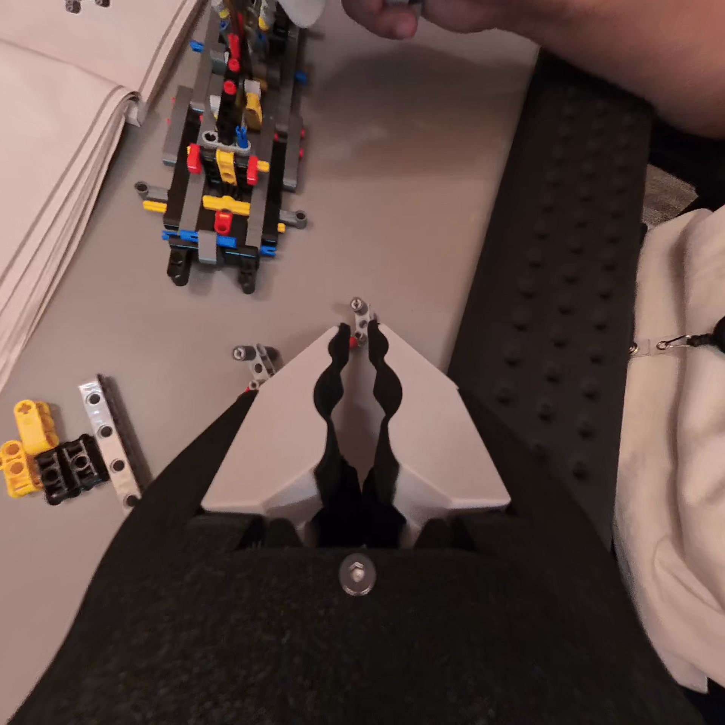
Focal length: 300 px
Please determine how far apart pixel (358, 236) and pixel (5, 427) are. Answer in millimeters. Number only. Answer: 195
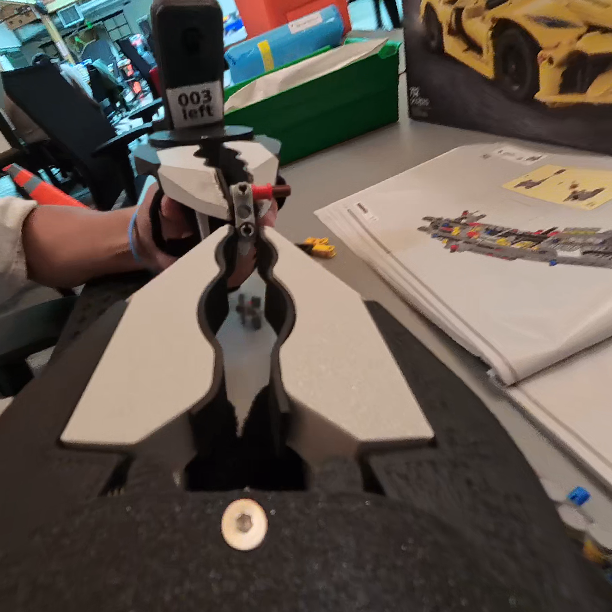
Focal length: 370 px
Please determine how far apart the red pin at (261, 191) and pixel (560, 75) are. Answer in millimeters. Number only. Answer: 357
